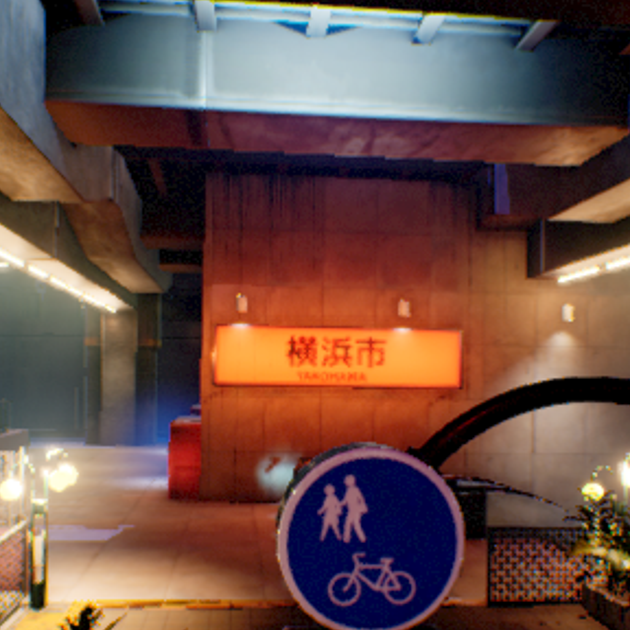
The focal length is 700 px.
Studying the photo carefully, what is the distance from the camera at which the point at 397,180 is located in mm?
20750

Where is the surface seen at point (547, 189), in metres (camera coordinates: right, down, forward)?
(4.94, -2.62, 15.30)

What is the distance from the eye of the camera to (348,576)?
6.55ft

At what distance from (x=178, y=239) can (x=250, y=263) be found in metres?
4.40

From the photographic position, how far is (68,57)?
1132 cm

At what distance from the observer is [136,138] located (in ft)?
42.4

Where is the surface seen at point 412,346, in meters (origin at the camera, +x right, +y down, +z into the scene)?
(2.64, 0.92, 19.18)

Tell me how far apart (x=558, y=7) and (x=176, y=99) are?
589 centimetres

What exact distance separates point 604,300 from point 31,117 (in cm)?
1588

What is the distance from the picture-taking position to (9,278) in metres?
44.3

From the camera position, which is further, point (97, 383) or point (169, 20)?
point (97, 383)

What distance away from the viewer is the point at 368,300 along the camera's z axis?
1935 centimetres

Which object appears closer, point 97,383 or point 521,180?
point 521,180

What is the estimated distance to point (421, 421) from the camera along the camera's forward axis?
19232mm

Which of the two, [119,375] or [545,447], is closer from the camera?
[545,447]

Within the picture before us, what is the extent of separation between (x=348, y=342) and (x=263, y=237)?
3669 millimetres

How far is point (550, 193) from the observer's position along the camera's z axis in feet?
49.8

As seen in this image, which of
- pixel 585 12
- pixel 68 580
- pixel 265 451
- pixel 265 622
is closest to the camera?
pixel 585 12

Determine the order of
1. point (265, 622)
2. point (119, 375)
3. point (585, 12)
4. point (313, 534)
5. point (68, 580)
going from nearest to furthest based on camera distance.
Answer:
point (313, 534) < point (585, 12) < point (265, 622) < point (68, 580) < point (119, 375)

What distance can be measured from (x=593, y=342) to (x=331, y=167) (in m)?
8.86

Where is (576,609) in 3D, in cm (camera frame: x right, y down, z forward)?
(389, 440, 1024)

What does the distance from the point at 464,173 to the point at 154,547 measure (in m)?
13.2

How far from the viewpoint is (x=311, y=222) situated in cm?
1935
